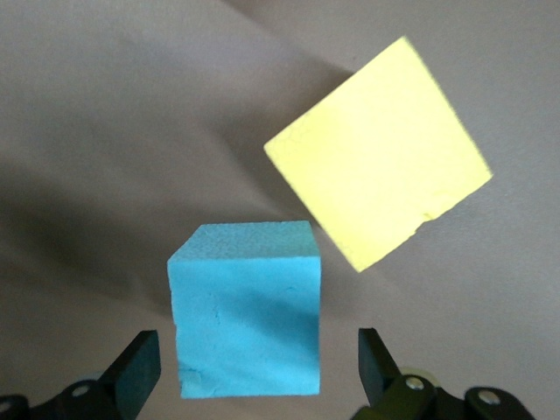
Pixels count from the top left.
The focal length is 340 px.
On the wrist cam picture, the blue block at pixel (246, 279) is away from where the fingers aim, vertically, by 4 cm up.
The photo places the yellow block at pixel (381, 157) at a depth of 11 cm.
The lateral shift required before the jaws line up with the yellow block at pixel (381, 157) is 4 cm to the right.
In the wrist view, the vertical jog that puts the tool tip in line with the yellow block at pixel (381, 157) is 8 cm up.
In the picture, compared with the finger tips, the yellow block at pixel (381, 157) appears higher.
